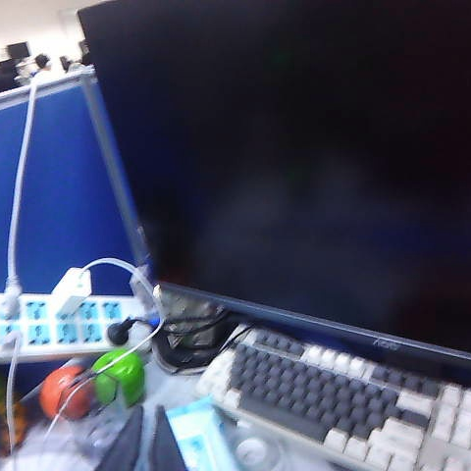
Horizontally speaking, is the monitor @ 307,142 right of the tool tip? yes
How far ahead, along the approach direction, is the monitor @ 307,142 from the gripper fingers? 0.303 metres
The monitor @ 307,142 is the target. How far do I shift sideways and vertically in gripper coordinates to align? 0.102 metres to the right and 0.050 metres down
